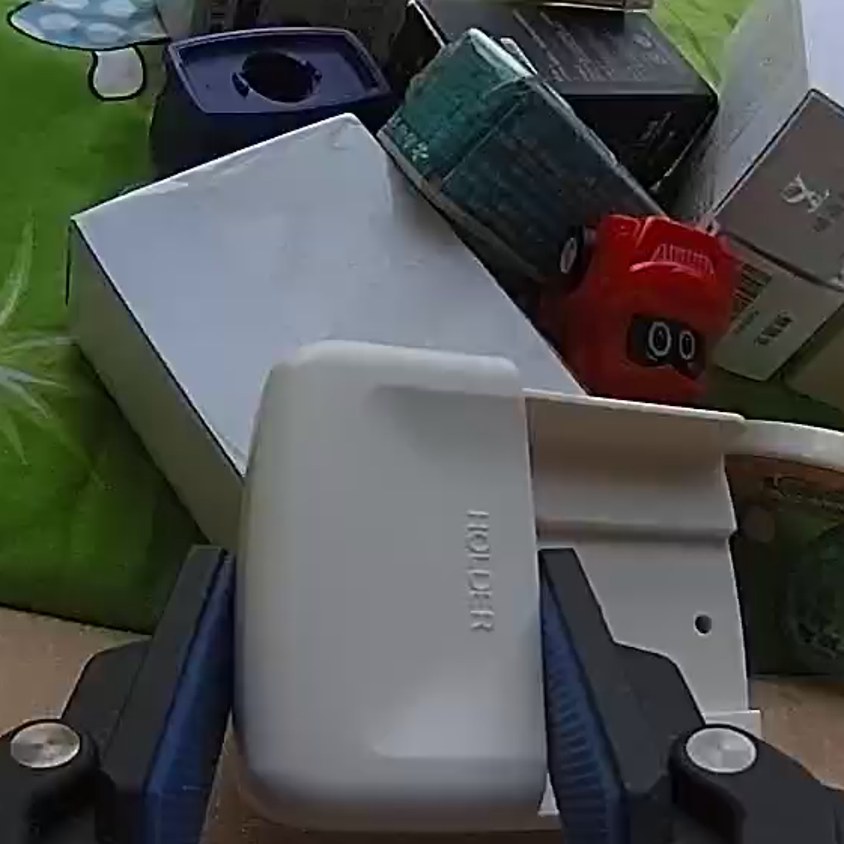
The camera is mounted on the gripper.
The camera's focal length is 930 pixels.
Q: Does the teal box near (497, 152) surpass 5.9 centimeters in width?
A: no
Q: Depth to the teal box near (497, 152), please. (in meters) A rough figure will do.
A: Seen from the camera, the teal box near (497, 152) lies at a depth of 0.17 meters.
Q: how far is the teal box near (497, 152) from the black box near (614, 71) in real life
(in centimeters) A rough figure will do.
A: The black box near (614, 71) and the teal box near (497, 152) are 7 centimeters apart.
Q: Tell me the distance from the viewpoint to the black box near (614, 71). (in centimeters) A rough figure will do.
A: In camera coordinates, the black box near (614, 71) has a depth of 23 centimeters.
